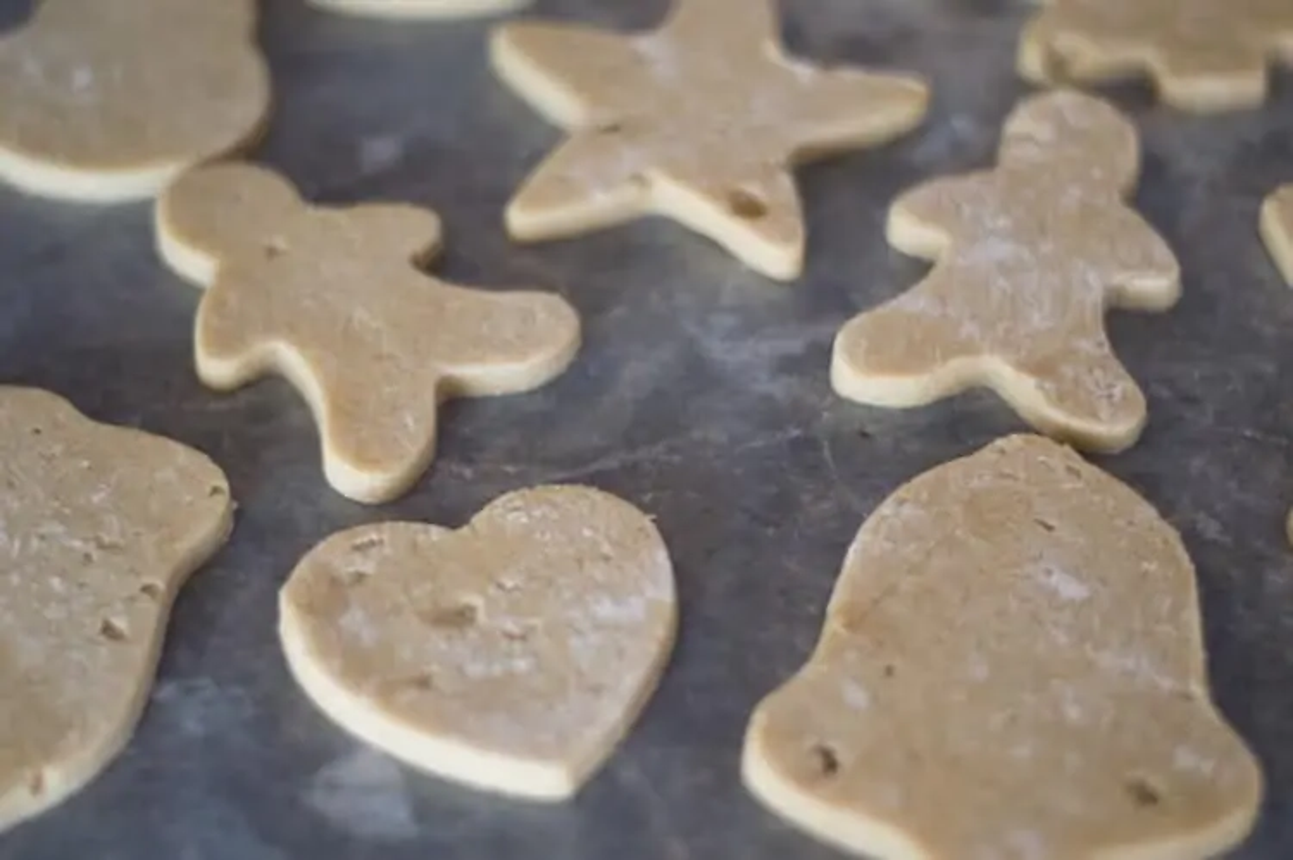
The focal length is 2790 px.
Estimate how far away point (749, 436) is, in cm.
45.7
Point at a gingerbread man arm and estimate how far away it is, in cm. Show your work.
Position in the image: (393, 231)
Edges: (316, 212), (440, 242)
Span in pixels = √((440 - 316)² + (242 - 212)²) = 128 px
Real span ≈ 2.2 cm
Distance from the camera = focal length · real span / span in pixels = 2790 · 2.2 / 128 = 48.0 cm
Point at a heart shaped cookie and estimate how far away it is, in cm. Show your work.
Position in the image: (487, 638)
Edges: (287, 652), (673, 621)
Span in pixels = √((673 - 287)² + (652 - 621)²) = 387 px
Real span ≈ 5.9 cm
Distance from the camera = focal length · real span / span in pixels = 2790 · 5.9 / 387 = 42.5 cm
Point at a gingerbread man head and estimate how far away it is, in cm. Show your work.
Position in the image: (1073, 142)
Edges: (1004, 128), (1138, 157)
Span in pixels = √((1138 - 1004)² + (157 - 128)²) = 137 px
Real span ≈ 2.5 cm
Distance from the camera = focal length · real span / span in pixels = 2790 · 2.5 / 137 = 50.9 cm
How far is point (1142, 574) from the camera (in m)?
0.43
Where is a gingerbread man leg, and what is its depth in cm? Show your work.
Position in the image: (1076, 393)
Edges: (1002, 366), (1145, 417)
Span in pixels = √((1145 - 1002)² + (417 - 366)²) = 152 px
Real span ≈ 2.5 cm
Distance from the camera = focal length · real span / span in pixels = 2790 · 2.5 / 152 = 45.9 cm
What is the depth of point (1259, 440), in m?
0.46
